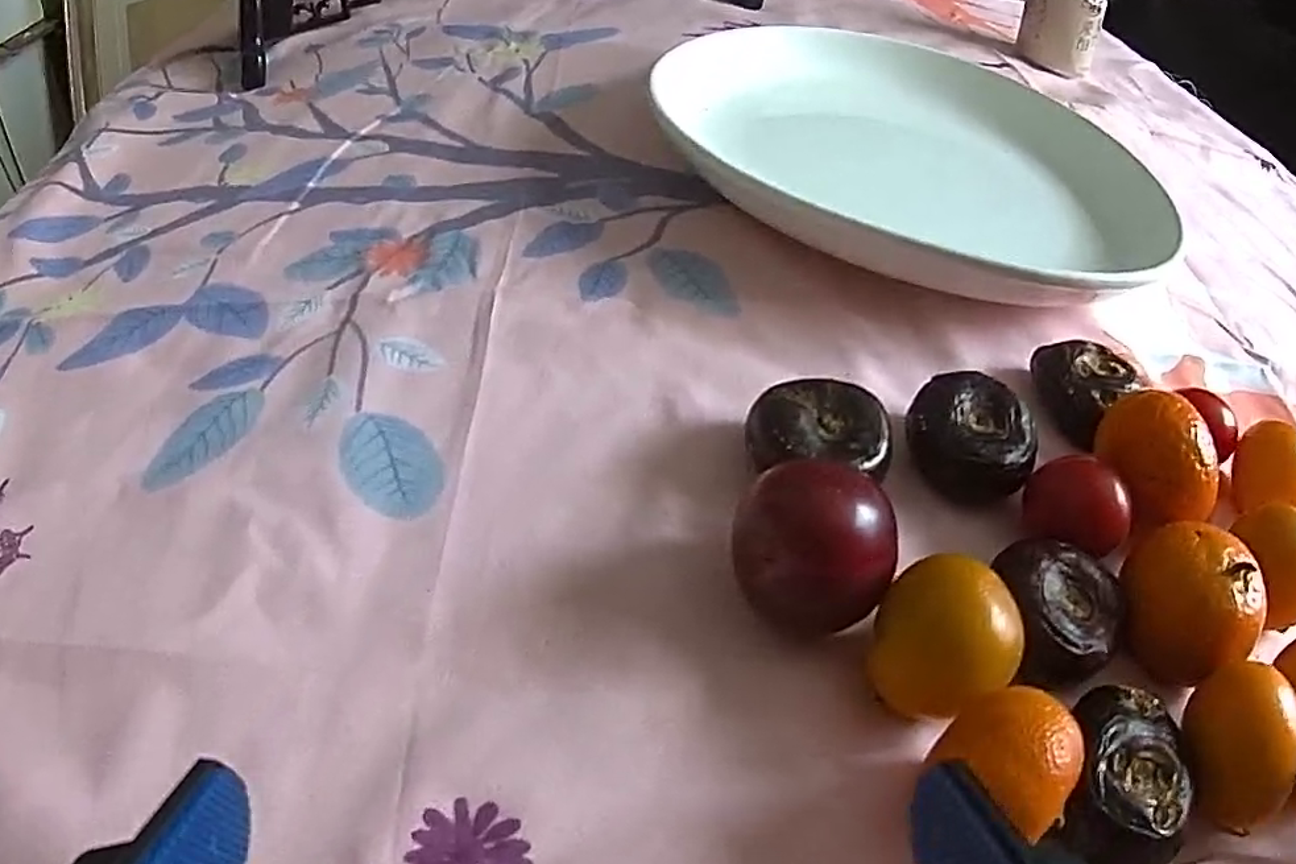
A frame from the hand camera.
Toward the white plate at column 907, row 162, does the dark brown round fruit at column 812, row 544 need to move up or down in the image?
up
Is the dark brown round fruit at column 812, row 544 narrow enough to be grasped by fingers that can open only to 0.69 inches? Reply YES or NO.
NO
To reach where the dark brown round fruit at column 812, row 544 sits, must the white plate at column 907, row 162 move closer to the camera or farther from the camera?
closer
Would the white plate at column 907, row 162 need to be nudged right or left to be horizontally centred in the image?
left
